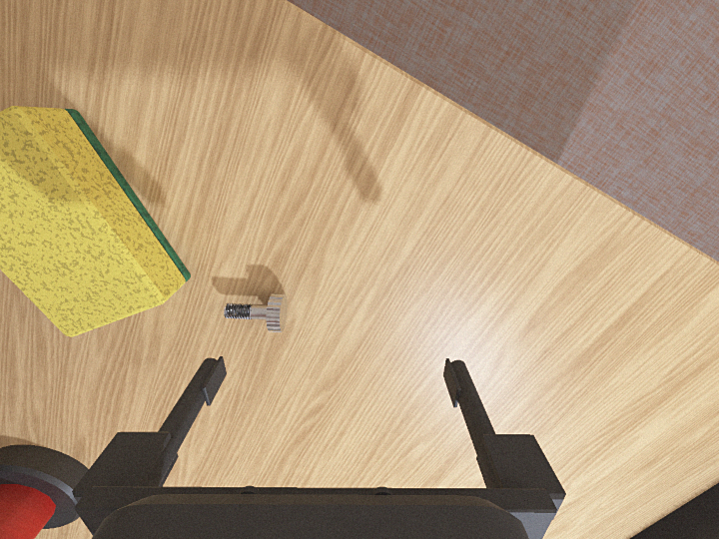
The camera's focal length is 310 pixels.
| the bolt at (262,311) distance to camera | 189 millimetres |
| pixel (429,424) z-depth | 258 millimetres |
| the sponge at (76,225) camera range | 147 millimetres |
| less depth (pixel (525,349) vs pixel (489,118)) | Pixel (525,349) |
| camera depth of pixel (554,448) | 274 millimetres |
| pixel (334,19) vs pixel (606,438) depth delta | 372 millimetres |
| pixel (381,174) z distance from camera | 171 millimetres |
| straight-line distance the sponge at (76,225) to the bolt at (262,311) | 98 millimetres |
